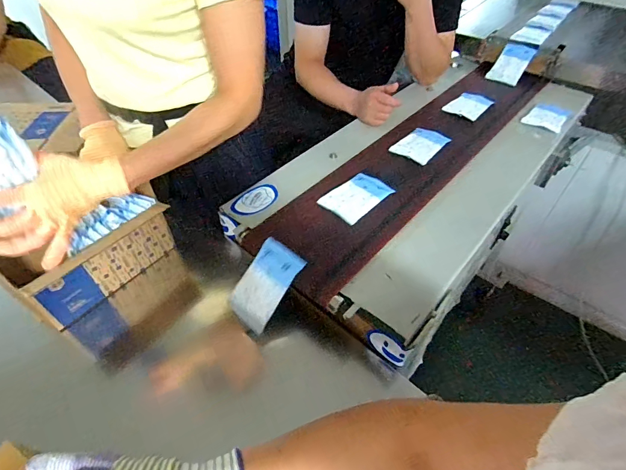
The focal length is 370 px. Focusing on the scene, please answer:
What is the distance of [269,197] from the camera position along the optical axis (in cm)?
72.3

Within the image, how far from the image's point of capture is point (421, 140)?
83.3 cm

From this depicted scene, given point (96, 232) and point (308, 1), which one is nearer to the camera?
point (96, 232)

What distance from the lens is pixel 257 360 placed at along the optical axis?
3.702 ft

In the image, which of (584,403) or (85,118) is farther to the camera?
(85,118)

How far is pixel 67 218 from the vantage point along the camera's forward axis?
0.461 m

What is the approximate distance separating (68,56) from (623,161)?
1.375 m

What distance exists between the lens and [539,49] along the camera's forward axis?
103.9 cm

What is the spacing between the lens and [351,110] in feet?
3.084

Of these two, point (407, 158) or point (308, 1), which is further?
point (308, 1)

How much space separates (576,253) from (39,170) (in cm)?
167.8

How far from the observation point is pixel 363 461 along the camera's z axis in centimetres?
36.9

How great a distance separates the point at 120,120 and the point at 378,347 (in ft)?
1.936

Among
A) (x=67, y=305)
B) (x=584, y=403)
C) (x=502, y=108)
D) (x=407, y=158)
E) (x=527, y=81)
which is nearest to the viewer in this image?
(x=584, y=403)

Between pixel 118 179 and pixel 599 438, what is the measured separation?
20.75 inches

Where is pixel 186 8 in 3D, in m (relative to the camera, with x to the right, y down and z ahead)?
(-0.169, -0.302, 0.491)

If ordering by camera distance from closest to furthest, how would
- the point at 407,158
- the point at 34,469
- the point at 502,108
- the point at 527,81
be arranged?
1. the point at 34,469
2. the point at 407,158
3. the point at 502,108
4. the point at 527,81

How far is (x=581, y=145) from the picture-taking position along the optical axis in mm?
1138

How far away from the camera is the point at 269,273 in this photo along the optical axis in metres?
0.599

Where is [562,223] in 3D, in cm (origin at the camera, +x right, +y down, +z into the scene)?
(94.1, -4.2, 138.6)

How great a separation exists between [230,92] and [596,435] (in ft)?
1.779

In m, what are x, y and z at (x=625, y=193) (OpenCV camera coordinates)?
(0.953, -0.126, 1.120)

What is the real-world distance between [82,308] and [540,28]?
4.650 feet
